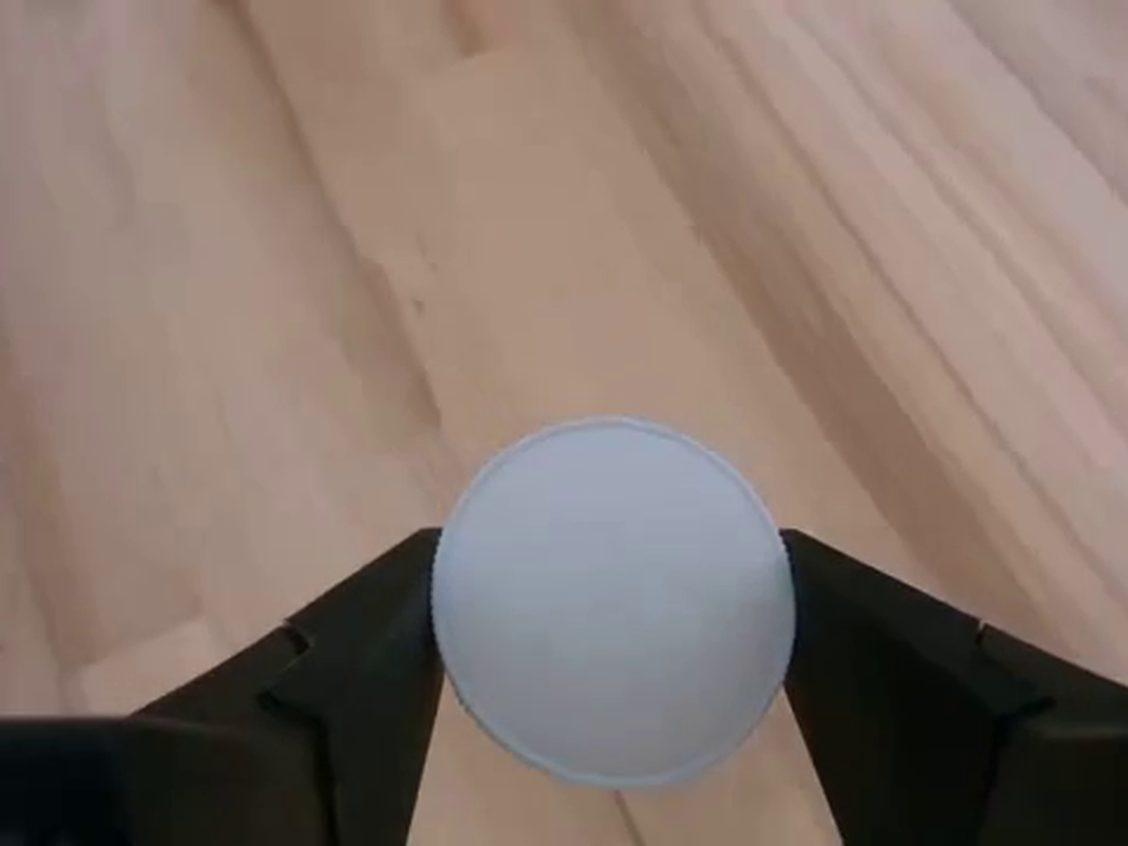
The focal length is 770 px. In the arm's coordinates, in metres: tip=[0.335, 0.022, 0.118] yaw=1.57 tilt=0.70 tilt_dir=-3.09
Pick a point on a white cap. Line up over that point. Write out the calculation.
White cap: at (609, 591)
Where the gripper would land: (618, 560)
Offset right in the picture ≈ -0.002 m
Offset up in the picture ≈ -0.008 m
Picture right, in the arm's axes = (cos(yaw), sin(yaw)) = (cos(1.57), sin(1.57)) = (0.001, 1.000)
Picture up, in the arm's axes = (-sin(yaw), cos(yaw)) = (-1.000, 0.001)
Move = offset right × picture right + offset up × picture up = -0.002 × (0.001, 1.000) + (-0.008) × (-1.000, 0.001) = (0.008, -0.002) m
New position = tip + move = (0.335, 0.022) + (0.008, -0.002) = (0.343, 0.020) m
Distance to move = √(0.008² + (-0.002)²) = 0.008 m
Lined up to begin with (within 0.02 m)? 0.008 < 0.02, so yes
